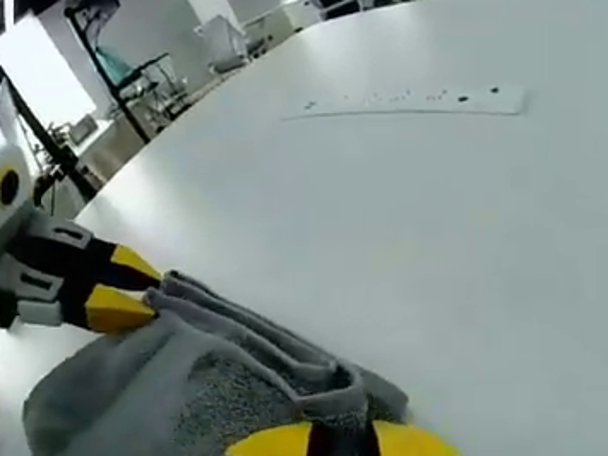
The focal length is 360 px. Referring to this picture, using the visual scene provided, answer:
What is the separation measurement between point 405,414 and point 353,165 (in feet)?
0.681

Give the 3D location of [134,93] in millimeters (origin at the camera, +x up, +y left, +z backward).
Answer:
(944, 1175, -2198)

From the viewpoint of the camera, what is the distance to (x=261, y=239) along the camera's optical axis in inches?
11.04

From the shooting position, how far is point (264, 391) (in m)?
0.140

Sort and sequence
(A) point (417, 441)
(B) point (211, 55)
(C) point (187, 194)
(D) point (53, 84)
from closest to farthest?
1. (A) point (417, 441)
2. (C) point (187, 194)
3. (B) point (211, 55)
4. (D) point (53, 84)

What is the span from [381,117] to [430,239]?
7.09 inches

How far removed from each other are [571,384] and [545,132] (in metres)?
0.193

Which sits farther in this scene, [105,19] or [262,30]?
[262,30]

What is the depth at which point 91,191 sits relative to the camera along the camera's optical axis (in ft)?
2.874

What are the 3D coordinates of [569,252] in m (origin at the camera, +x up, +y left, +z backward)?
(-0.010, -0.137, -0.152)

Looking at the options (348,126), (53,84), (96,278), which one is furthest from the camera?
(53,84)

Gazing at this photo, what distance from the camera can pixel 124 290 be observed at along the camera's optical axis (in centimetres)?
23.8

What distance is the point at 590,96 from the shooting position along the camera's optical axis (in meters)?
0.231

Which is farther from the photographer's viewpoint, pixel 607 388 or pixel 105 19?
pixel 105 19

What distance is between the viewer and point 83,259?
22.7 cm

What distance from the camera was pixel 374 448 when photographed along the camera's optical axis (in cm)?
8.6

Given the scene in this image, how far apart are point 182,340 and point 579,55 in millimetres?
466

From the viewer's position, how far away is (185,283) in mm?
219

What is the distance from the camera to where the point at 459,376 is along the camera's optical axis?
0.139m

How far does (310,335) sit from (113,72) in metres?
1.970

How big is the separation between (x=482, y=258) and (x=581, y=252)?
56mm

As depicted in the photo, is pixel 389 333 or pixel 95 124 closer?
pixel 389 333

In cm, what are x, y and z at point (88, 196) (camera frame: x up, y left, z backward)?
(10.0, 59.3, -87.1)
